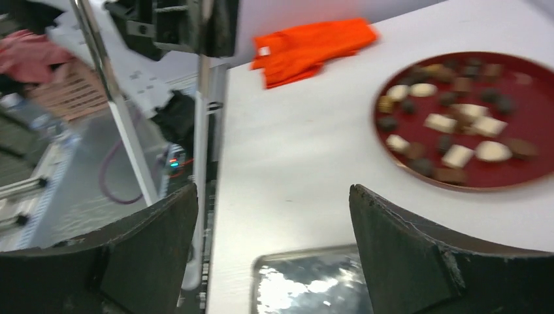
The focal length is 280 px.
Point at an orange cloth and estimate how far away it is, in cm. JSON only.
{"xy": [313, 39], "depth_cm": 72.3}
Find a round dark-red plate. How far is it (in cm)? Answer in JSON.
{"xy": [522, 85], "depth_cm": 47.7}
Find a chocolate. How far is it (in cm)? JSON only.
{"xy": [457, 124], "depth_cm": 46.6}
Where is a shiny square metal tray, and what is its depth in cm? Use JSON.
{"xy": [307, 281], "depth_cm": 40.8}
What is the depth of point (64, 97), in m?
0.830
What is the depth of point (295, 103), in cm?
63.8
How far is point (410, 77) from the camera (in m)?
0.548
